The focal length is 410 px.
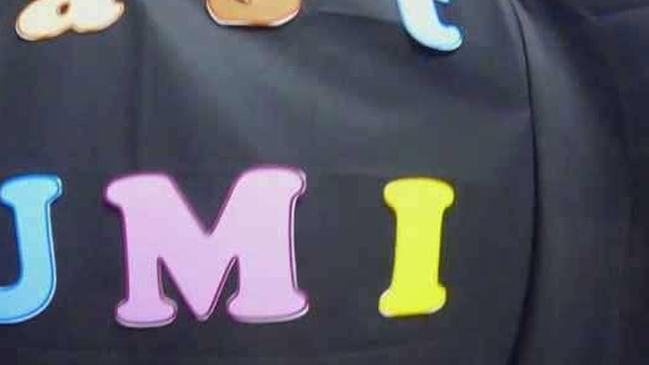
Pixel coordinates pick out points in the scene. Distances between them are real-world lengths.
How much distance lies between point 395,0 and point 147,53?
0.629m

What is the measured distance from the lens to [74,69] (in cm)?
70.3

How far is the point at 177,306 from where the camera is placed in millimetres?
686

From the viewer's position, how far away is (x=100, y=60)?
2.370 ft

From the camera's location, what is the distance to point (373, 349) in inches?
31.01

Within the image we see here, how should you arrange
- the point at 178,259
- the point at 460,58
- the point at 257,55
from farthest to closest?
the point at 460,58, the point at 257,55, the point at 178,259

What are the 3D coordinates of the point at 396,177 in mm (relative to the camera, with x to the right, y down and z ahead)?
(154, -16, 871)

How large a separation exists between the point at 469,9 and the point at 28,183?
1.217m

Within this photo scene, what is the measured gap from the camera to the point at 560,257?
3.056 feet

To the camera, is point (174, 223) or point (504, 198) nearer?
point (174, 223)

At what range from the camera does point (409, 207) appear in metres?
0.862

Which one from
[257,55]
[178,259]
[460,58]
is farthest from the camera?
[460,58]

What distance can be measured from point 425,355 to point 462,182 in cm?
45.5

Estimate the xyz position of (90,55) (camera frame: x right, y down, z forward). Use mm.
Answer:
(-457, -325, 717)

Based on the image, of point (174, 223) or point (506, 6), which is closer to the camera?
point (174, 223)

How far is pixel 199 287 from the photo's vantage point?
0.701m

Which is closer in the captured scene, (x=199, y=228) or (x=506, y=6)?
(x=199, y=228)

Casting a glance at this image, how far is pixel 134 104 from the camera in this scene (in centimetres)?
73.0

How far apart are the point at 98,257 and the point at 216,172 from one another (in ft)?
0.947

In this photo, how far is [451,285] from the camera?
0.871 m

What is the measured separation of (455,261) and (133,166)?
715mm

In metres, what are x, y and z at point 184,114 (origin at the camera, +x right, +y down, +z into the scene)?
(-0.261, -0.157, 0.753)

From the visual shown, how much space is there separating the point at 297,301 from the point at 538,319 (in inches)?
25.72
